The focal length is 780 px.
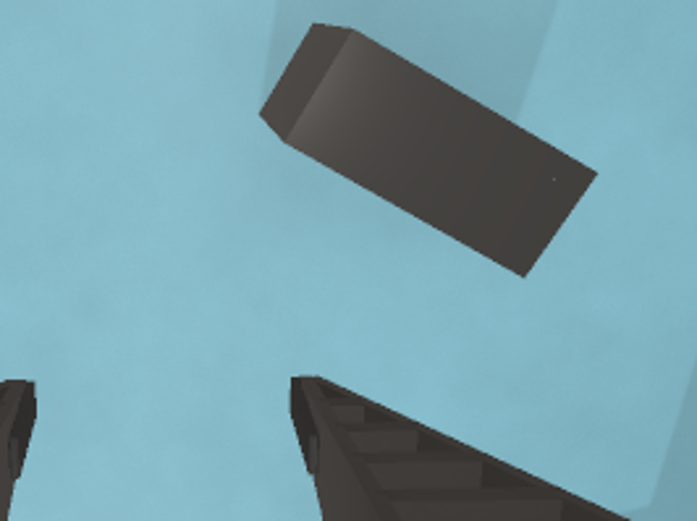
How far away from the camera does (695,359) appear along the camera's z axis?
0.319 meters

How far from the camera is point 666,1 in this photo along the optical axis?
0.273 metres

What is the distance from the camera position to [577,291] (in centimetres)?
30.0

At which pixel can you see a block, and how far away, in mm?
(425, 147), 215 mm

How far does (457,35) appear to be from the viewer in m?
0.260

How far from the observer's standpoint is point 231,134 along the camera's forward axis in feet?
0.828

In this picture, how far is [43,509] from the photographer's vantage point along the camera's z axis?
28.1 cm

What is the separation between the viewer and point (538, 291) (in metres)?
0.297
